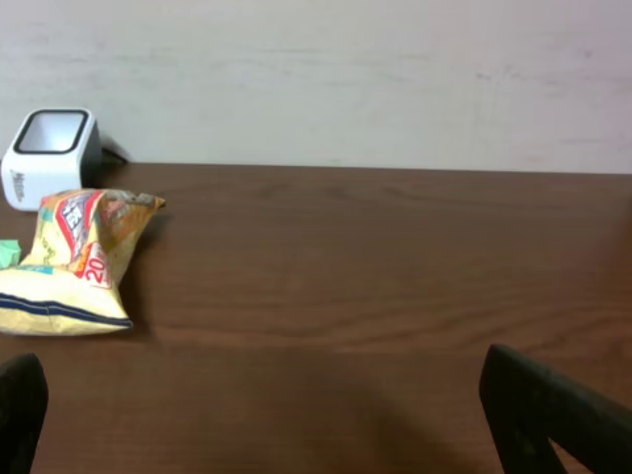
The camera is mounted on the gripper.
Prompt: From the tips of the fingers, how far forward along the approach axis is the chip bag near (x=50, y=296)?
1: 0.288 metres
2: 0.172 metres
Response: 2

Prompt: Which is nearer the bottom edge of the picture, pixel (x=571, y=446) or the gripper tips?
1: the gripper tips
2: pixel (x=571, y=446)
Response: 2

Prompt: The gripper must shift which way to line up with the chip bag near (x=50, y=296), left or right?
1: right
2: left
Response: 2

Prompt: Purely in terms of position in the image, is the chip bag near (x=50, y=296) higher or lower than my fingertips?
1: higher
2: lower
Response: 1

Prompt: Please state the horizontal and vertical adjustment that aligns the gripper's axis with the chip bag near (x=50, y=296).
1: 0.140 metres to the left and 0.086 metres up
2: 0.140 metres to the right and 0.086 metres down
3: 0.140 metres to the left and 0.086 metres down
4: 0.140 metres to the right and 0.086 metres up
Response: 3

